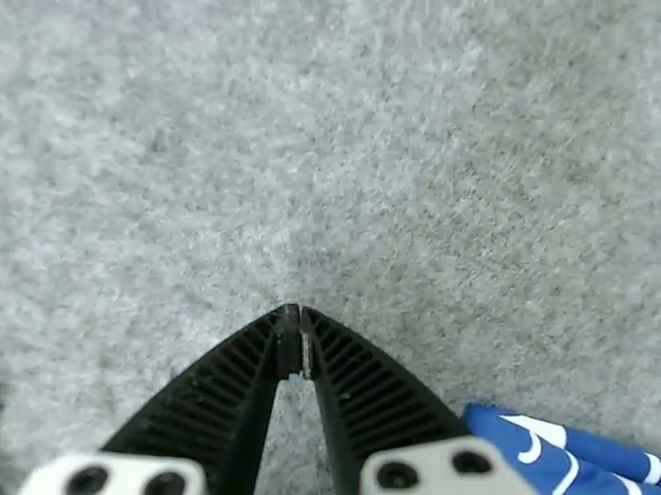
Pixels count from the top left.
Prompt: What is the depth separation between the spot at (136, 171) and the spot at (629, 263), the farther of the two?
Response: 0.022 meters farther.

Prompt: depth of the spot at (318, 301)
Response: It's roughly 0.135 meters from the lens.

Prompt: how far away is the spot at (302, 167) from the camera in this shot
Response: 0.125 meters, roughly.

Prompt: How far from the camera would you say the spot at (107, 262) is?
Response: That's 0.126 meters.

